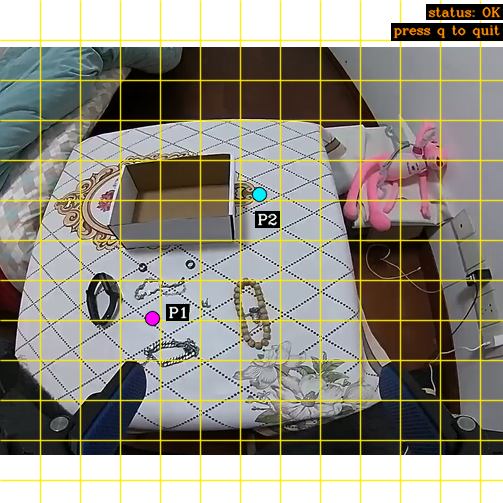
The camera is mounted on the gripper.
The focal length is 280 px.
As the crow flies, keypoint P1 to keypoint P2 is 26 centimetres.
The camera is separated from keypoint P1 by 36 centimetres.
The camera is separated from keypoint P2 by 46 centimetres.
